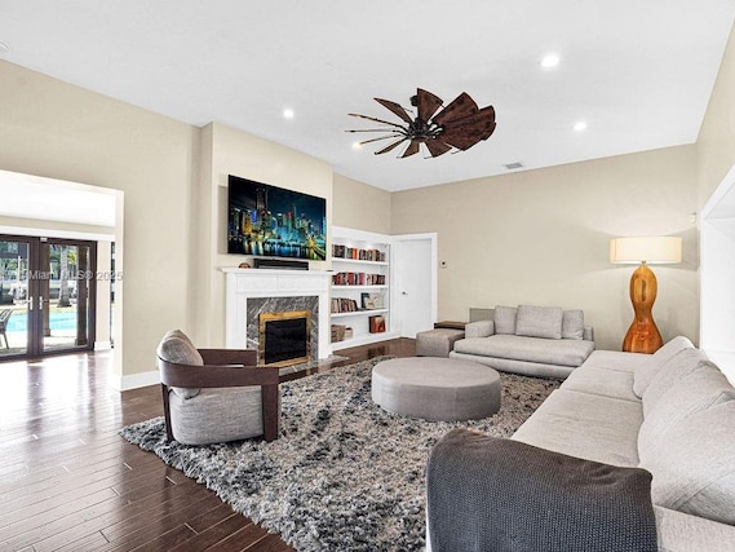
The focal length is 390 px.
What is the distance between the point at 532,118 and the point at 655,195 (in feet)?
7.49

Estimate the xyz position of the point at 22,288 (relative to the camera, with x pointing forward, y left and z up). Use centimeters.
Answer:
(637, 558, -21)

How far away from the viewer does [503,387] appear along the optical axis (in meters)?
4.18

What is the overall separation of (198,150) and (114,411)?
9.72 ft

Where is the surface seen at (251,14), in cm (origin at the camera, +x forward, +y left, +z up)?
(267, 79, 176)

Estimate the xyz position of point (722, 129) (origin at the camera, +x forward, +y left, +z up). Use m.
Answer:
(3.06, -2.75, 1.13)

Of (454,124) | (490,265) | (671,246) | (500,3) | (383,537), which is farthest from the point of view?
(490,265)

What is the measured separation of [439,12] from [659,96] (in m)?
2.54

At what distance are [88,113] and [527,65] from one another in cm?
405

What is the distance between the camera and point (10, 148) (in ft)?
11.0

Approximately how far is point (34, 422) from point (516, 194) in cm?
642

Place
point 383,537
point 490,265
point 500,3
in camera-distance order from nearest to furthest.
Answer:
point 383,537
point 500,3
point 490,265

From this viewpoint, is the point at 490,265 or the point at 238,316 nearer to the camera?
the point at 238,316

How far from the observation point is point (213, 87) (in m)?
3.71

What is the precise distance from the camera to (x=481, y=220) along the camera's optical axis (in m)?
6.64

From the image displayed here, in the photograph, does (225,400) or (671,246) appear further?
(671,246)

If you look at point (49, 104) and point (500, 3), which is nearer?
point (500, 3)

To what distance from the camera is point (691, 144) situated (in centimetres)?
492

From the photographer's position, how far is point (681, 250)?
4780 mm

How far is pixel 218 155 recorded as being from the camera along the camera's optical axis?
4.60 metres

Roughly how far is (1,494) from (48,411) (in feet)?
5.04

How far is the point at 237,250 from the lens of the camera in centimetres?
473

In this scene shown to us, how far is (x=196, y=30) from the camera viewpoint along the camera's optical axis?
285 cm
